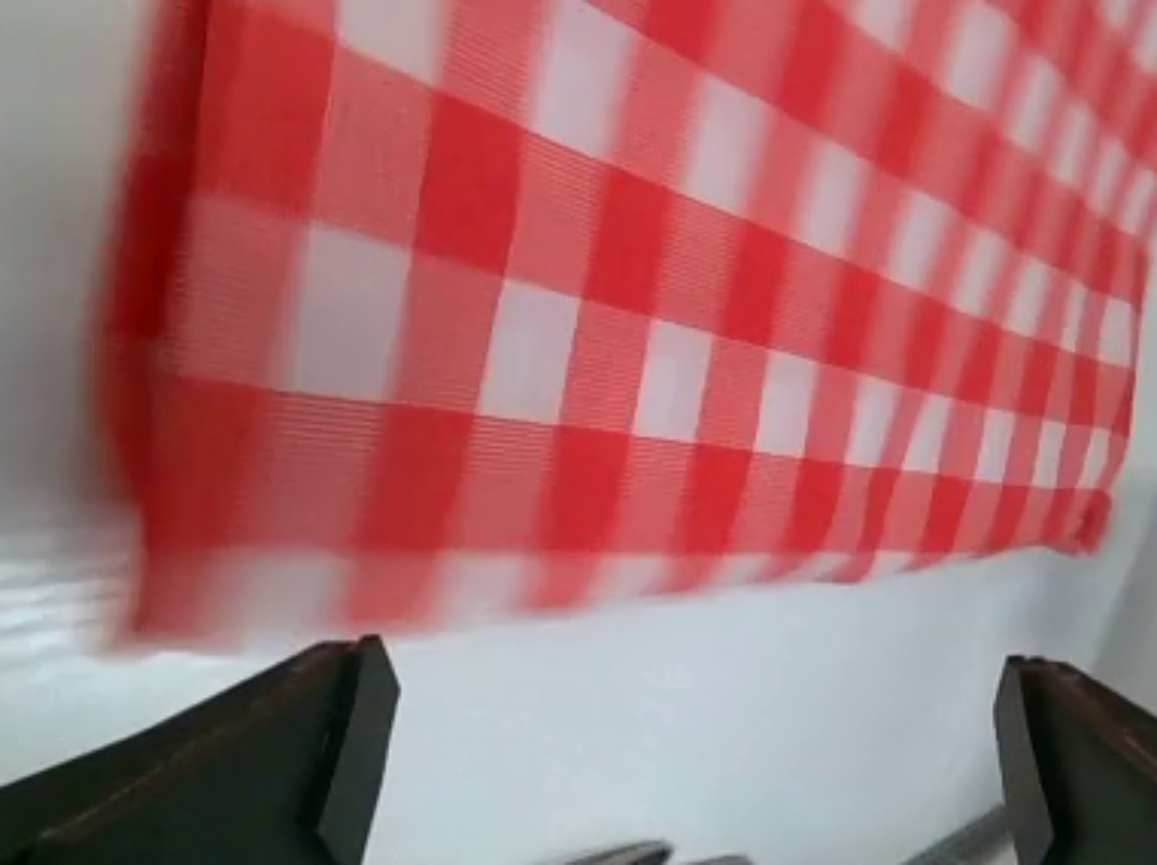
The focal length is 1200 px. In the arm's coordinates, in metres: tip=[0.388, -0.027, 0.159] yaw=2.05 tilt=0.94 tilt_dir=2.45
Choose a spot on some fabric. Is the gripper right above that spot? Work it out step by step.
Fabric: pixel (645, 201)
Going straight down, the gripper lands at: (127, 384)
Gap right in the picture ~ 0.142 m
Gap up in the picture ~ 0.003 m
Picture right, in the arm's axes = (cos(yaw), sin(yaw)) = (cos(2.05), sin(2.05)) = (-0.461, 0.887)
Picture up, in the arm's axes = (-sin(yaw), cos(yaw)) = (-0.887, -0.461)
Move = gap right * picture right + gap up * picture up = 0.142 * (-0.461, 0.887) + 0.003 * (-0.887, -0.461) = (-0.068, 0.125) m
Target = tip + move = (0.388, -0.027) + (-0.068, 0.125) = (0.320, 0.098) m
Length of the move = sqrt((-0.068)**2 + 0.125**2) = 0.142 m
Lined up (within 0.02 m)? 0.142 >= 0.02, so no
